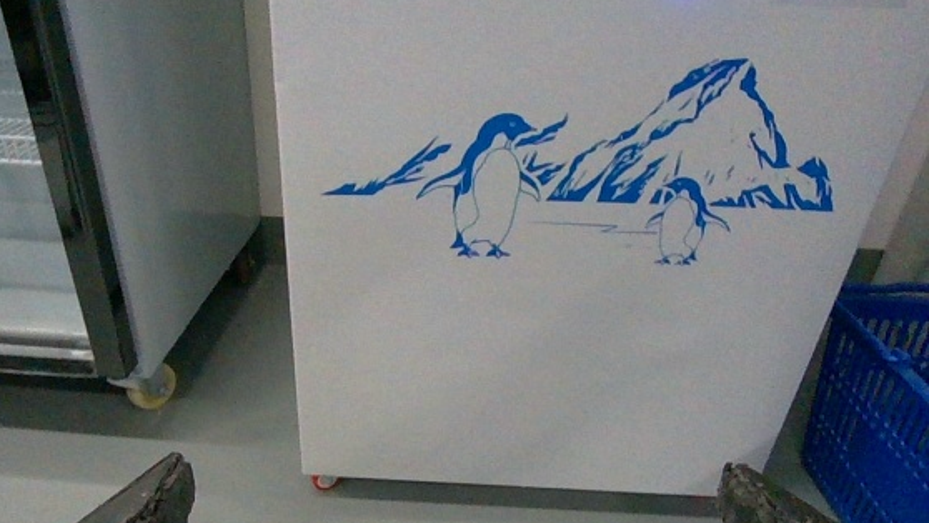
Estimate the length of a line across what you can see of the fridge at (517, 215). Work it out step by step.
True span ≈ 47.7 cm
Opposite edges: (285, 215), (868, 215)
Span in the image = 868 − 285 = 583 px
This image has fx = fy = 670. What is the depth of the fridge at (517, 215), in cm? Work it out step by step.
Distance from the camera = focal length × true span / span in the image = 670 × 47.7 / 583 = 54.8 cm
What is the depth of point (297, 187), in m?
0.560
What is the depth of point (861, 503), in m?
0.712
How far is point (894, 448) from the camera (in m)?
0.658
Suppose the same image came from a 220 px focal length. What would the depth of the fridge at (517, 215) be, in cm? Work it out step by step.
Distance from the camera = focal length × true span / span in the image = 220 × 47.7 / 583 = 18.0 cm
